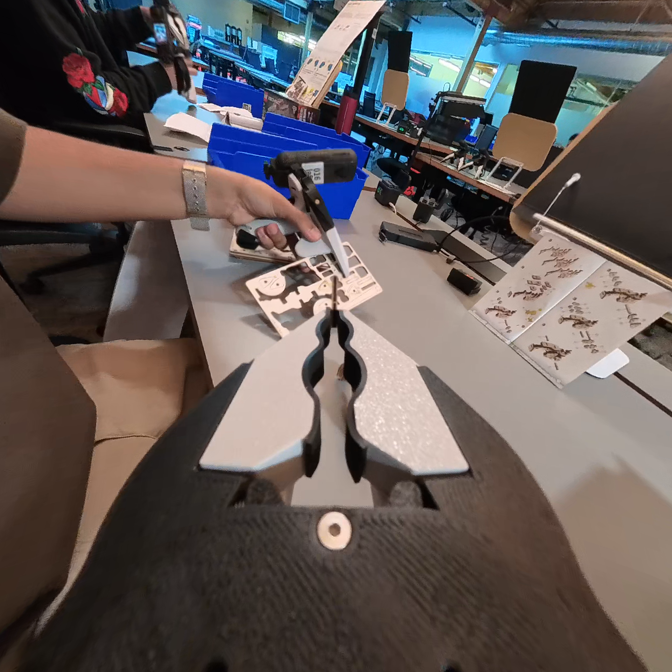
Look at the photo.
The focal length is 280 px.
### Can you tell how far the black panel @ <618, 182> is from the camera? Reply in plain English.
Roughly 401 millimeters.

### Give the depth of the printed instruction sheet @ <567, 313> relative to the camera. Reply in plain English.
It's about 402 millimeters away.

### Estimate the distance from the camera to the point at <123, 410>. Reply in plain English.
That's 291 millimeters.

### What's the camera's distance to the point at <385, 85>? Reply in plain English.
The point at <385, 85> sits about 2441 millimeters away.

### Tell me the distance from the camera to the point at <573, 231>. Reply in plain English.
Somewhere near 423 millimeters.

